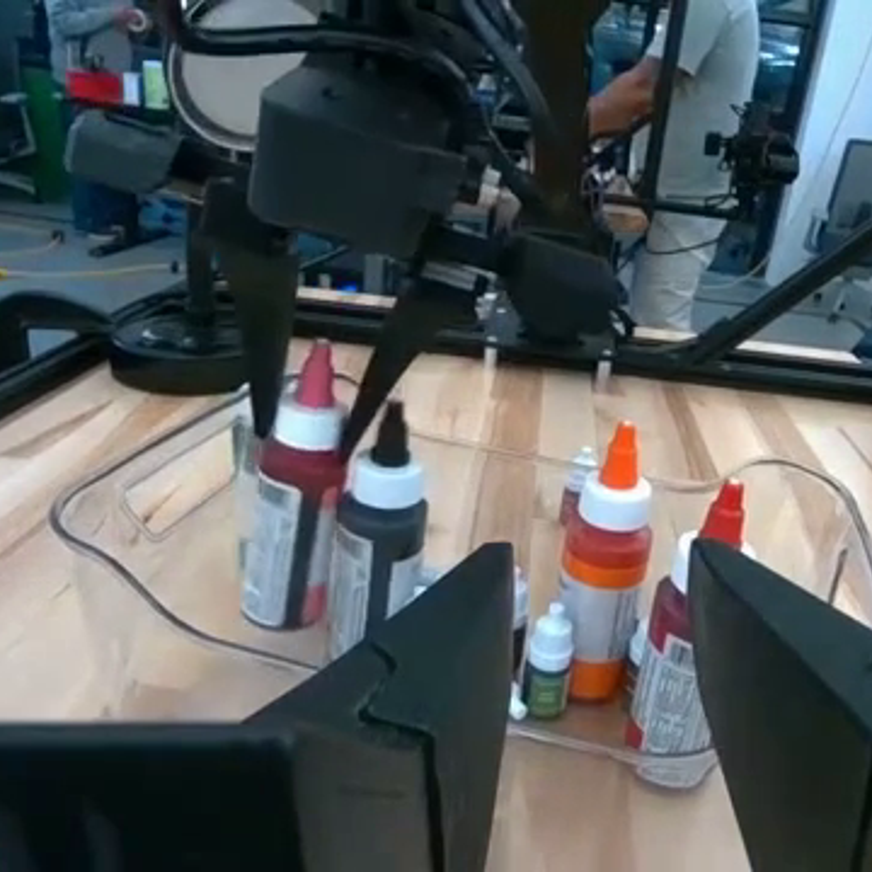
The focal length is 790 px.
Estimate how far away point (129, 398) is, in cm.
58.1
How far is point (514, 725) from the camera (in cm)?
31.9
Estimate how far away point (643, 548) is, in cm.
31.1
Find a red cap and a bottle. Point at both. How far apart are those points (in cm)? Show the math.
Red cap: pixel (313, 396), depth ≈ 29.4 cm
Bottle: pixel (609, 536), depth ≈ 30.6 cm
Gap across the image ≈ 12.4 cm
Depth gap = 30.6 - 29.4 = 1.2 cm
Distance = √(gap across the image² + depth gap²) = √(12.4² + 1.2²) = 12.5 cm
